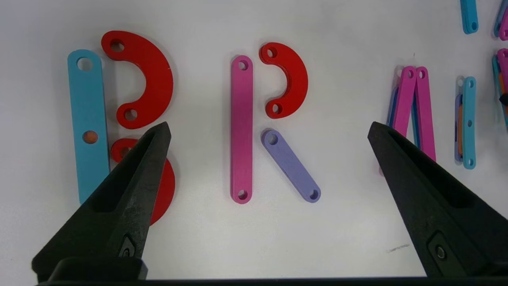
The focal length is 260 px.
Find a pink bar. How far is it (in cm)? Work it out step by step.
Pixel: (242, 68)
Edge pixels: (241, 203), (242, 55)
Span in pixels = sqrt((242 - 241)**2 + (203 - 55)**2) = 148 px
Physical span ~ 13.0 cm
Depth = focal length * physical span / span in pixels = 260 * 13.0 / 148 = 22.8 cm
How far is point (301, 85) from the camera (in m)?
0.24
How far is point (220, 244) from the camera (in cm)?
22.8
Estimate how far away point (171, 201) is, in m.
0.21
